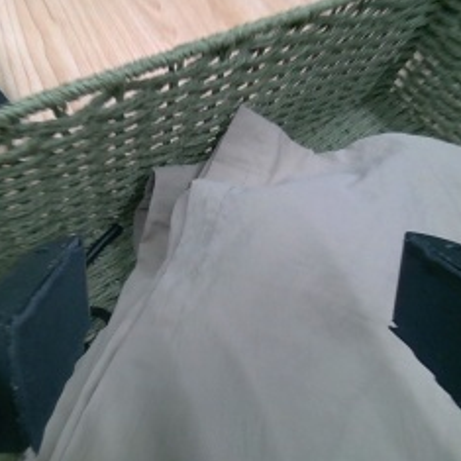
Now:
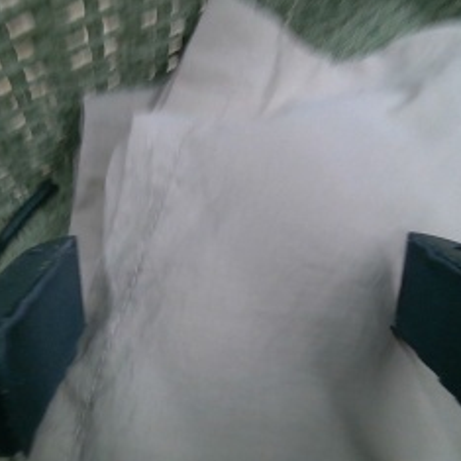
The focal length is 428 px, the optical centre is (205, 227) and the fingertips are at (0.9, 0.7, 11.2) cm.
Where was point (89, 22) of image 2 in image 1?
[166, 124]
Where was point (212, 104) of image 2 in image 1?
[237, 176]
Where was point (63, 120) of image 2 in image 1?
[136, 183]
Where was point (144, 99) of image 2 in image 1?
[192, 170]
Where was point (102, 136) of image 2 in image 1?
[166, 192]
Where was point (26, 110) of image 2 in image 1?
[118, 174]
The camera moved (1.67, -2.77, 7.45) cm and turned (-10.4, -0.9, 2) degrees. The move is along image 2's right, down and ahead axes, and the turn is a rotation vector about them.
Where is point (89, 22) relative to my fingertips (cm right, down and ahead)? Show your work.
Match in image 1: (166, 124)
Lens distortion: small
Corrected for the turn = (166, 124) rotated by (10.4, 0.9, -2) degrees = (165, 39)
Parallax in x = 165 − 89 = 76 px
Pixels from centre = 165 − 205 = -40 px
Depth = (focal length × move right − pixels from centre × move ahead) ÷ parallax = (428 × 1.67 − (-40) × 7.45) ÷ 76 = (714.76 − (-298)) ÷ 76 = 1012.76 ÷ 76 = 13.3 cm
Right of the camera = (x − centre x) × depth ÷ focal length = (89 − 205) × 13.3 ÷ 428 = -3.6 cm
Down from the camera = (y − centre y) × depth ÷ focal length = (22 − 227) × 13.3 ÷ 428 = -6.4 cm
Offset = (right, down, depth) − fingertips = (-3.6, -6.4, 13.3) − (0.9, 0.7, 11.2) = (-4.5, -7.1, 2.1) cm
Between the fingers? no
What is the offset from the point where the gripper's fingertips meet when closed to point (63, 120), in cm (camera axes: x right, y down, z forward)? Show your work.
Match in image 1: (136, 183)
Lens distortion: small
Corrected for the turn = (136, 183) rotated by (10.4, 0.9, -2) degrees = (138, 105)
Parallax in x = 138 − 63 = 75 px
Pixels from centre = 138 − 205 = -67 px
Depth = (focal length × move right − pixels from centre × move ahead) ÷ parallax = (428 × 1.67 − (-67) × 7.45) ÷ 75 = (714.76 − (-499.15)) ÷ 75 = 1213.91 ÷ 75 = 16.2 cm
Right of the camera = (x − centre x) × depth ÷ focal length = (63 − 205) × 16.2 ÷ 428 = -5.4 cm
Down from the camera = (y − centre y) × depth ÷ focal length = (120 − 227) × 16.2 ÷ 428 = -4.0 cm
Offset = (right, down, depth) − fingertips = (-5.4, -4.0, 16.2) − (0.9, 0.7, 11.2) = (-6.3, -4.7, 5.0) cm
Between the fingers? no
